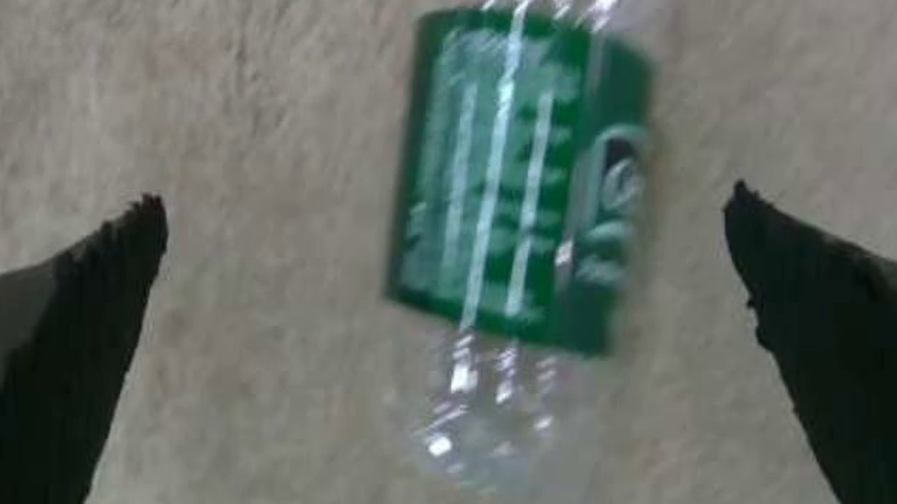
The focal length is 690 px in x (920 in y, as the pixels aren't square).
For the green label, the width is 0.056 m.
